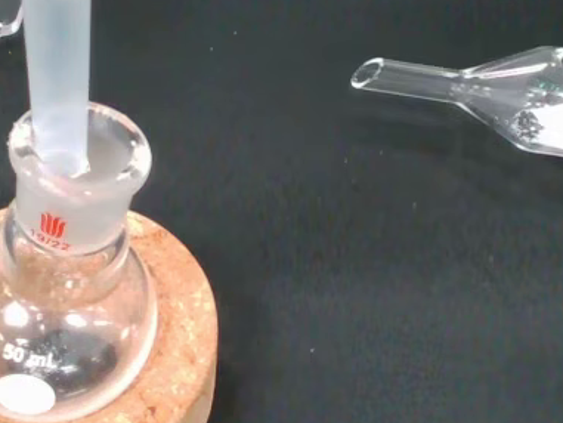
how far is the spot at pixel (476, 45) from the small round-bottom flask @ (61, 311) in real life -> It's about 21.0 centimetres.
